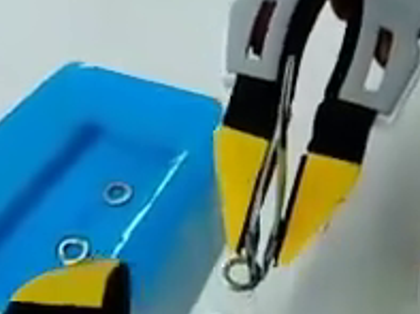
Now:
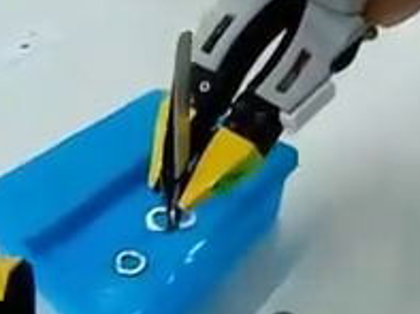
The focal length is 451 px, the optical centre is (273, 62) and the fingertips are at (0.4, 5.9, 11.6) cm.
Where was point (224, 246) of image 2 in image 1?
[165, 217]
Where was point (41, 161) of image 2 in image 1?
out of view
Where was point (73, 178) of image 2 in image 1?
[2, 172]
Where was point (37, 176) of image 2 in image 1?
out of view
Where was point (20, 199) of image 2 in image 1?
out of view
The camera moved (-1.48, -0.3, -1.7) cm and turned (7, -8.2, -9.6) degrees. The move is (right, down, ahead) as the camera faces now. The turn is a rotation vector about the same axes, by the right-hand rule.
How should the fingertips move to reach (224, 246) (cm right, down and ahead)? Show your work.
Match in image 1: (165, 217)
Lens distortion: too large to triangulate
Depth by eye: about 23.3 cm
Right of the camera: about -2.7 cm
Down from the camera: about 10.2 cm
Offset = (right, down, depth) - fingertips = (-2.7, 10.2, 23.3) - (0.4, 5.9, 11.6) = (-3.1, 4.3, 11.7) cm
Is that point where the fingertips would close? no
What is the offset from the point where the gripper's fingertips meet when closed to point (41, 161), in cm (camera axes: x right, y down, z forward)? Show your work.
Match in image 1: out of view, so can't triangulate
Depth by eye: about 24.0 cm
Right of the camera: about -13.9 cm
Down from the camera: about 5.9 cm
Offset = (right, down, depth) - fingertips = (-13.9, 5.9, 24.0) - (0.4, 5.9, 11.6) = (-14.3, 0.0, 12.4) cm
Is that point where the fingertips would close? no
